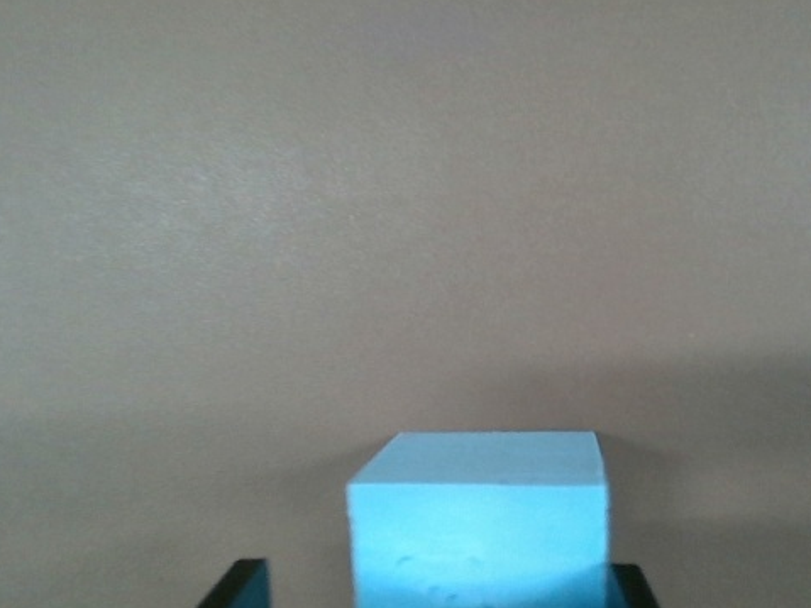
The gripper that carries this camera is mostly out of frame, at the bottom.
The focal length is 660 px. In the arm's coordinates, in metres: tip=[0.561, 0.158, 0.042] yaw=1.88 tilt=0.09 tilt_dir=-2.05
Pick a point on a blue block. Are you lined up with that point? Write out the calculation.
Blue block: pixel (476, 529)
Where the gripper would land: (443, 584)
Gap right in the image ≈ 0.011 m
Gap up in the image ≈ 0.020 m
Image right, in the arm's axes = (cos(yaw), sin(yaw)) = (cos(1.88), sin(1.88)) = (-0.304, 0.953)
Image up, in the arm's axes = (-sin(yaw), cos(yaw)) = (-0.953, -0.304)
Move = gap right × image right + gap up × image up = 0.011 × (-0.304, 0.953) + 0.020 × (-0.953, -0.304) = (-0.022, 0.004) m
Target = tip + move = (0.561, 0.158) + (-0.022, 0.004) = (0.539, 0.162) m
Length of the move = √((-0.022)² + 0.004²) = 0.022 m
Lined up (within 0.02 m)? 0.022 ≥ 0.02, so no
